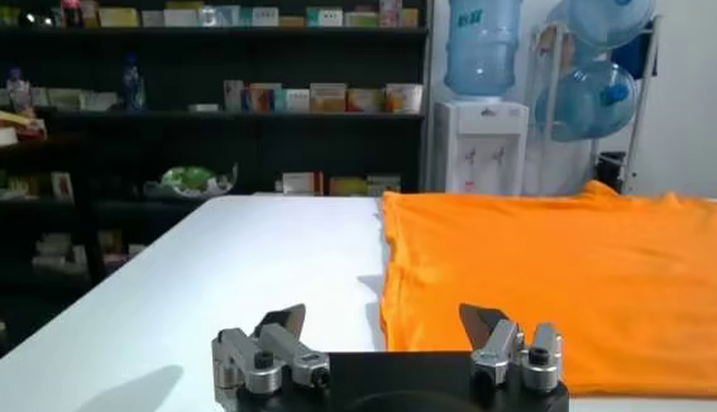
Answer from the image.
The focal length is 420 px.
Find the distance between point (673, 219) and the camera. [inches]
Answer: 21.7
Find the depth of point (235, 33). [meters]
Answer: 1.596
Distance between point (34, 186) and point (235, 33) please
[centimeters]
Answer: 122.2
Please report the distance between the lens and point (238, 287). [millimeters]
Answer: 385
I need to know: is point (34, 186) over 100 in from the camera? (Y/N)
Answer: N.
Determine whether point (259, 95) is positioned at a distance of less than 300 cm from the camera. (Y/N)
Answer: Y.
